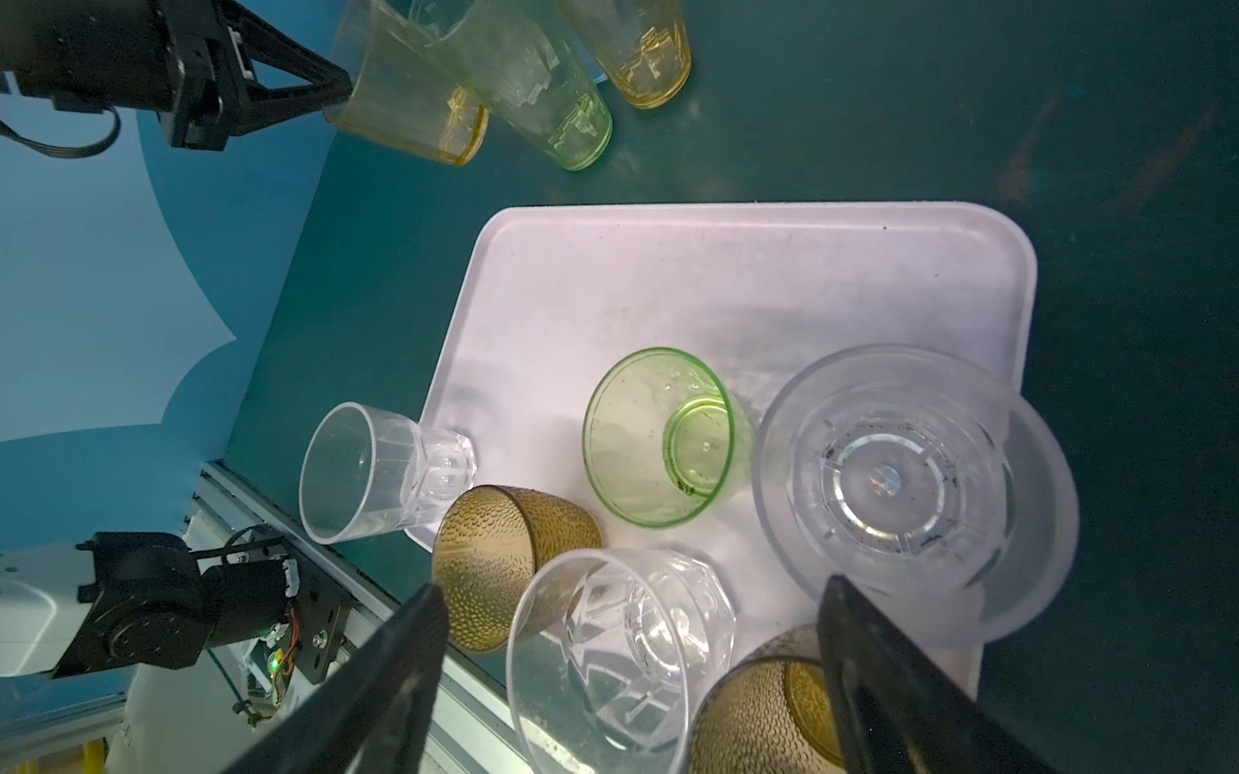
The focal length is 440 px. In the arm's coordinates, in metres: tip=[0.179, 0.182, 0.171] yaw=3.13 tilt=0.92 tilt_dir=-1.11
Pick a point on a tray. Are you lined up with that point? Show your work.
Tray: pixel (759, 286)
Spot straight below the gripper: (775, 548)
Gap right in the picture ≈ 0.006 m (measured parallel to the ground, though from here the point appears left of the landing spot)
Gap up in the picture ≈ 0.138 m
Picture right, in the arm's axes = (cos(yaw), sin(yaw)) = (cos(3.13), sin(3.13)) = (-1.000, 0.012)
Picture up, in the arm's axes = (-sin(yaw), cos(yaw)) = (-0.012, -1.000)
Move = gap right * picture right + gap up * picture up = 0.006 * (-1.000, 0.012) + 0.138 * (-0.012, -1.000) = (-0.008, -0.138) m
Target = tip + move = (0.179, 0.182) + (-0.008, -0.138) = (0.171, 0.044) m
Distance to move = sqrt((-0.008)^2 + (-0.138)^2) = 0.138 m
Lined up (within 0.02 m)? 0.138 >= 0.02, so no
